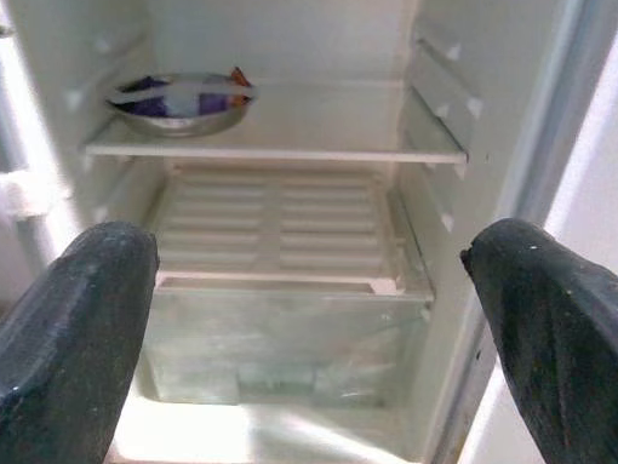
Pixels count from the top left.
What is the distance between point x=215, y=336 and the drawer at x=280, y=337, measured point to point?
3.4 in
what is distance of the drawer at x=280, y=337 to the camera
25.4 in
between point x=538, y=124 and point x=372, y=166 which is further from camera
point x=372, y=166
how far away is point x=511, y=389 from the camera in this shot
3.6 in
